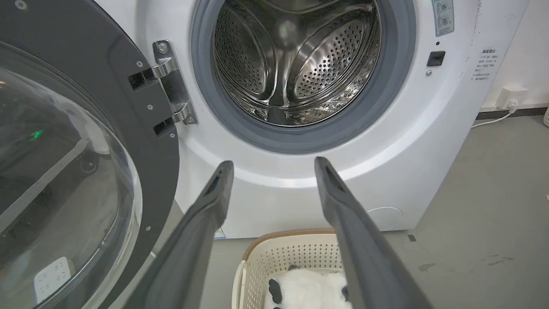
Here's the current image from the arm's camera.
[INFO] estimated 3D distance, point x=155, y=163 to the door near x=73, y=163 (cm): 10.1
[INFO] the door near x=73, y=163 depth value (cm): 23.2
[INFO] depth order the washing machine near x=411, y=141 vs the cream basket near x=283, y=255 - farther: cream basket
